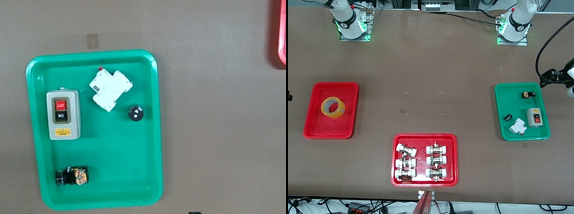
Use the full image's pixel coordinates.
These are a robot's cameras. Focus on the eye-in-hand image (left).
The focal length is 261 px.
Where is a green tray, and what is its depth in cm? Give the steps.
Pixel: (154, 157)
Edge pixels: (90, 52), (100, 207)
Span in the image = √((100 − 90)² + (207 − 52)²) = 155 px
Real span ≈ 33.0 cm
Depth = focal length × real span / span in the image = 261 × 33.0 / 155 = 55.6 cm
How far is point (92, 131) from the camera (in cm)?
56.4
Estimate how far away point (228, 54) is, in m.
0.537
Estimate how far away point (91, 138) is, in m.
0.566
